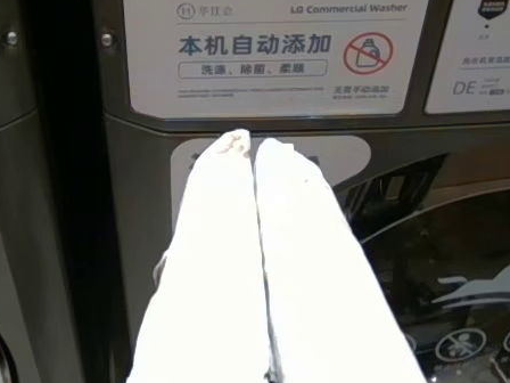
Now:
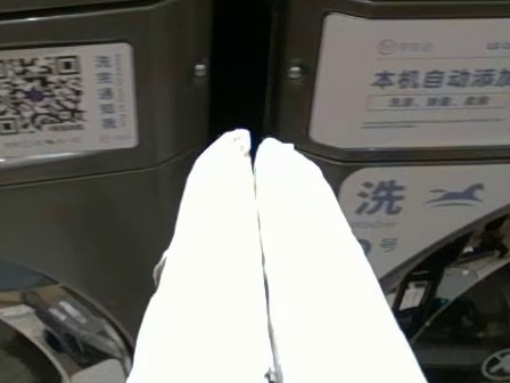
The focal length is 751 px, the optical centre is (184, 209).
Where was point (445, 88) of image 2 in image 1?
[256, 54]
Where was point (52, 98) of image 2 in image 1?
out of view
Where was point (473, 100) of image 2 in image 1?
[288, 68]
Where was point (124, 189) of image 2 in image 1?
out of view
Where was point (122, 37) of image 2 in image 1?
out of view
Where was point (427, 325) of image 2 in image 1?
hidden
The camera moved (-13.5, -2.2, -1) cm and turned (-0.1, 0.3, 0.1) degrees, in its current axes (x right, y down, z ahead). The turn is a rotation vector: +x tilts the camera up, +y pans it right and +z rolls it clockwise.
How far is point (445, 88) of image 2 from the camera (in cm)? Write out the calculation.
Same point in image 1: (256, 54)
Lens distortion: small
With the camera's turn undone = (256, 54) rotated by (0.1, -0.3, -0.1) degrees = (252, 53)
Shift in x = 252 - 445 = -193 px
Pixels from centre = 252 - 184 = 68 px
Depth = (focal length * move right - pixels from centre * move ahead) / shift = (751 * (-13.5) - 68 * (-1)) / (-193) = (-10138.5 - (-68)) / (-193) = -10070.5 / (-193) = 52.2 cm
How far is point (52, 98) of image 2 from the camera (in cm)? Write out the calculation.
Same point in image 1: out of view, so can't triangulate
Depth by eye ~ 50.1 cm
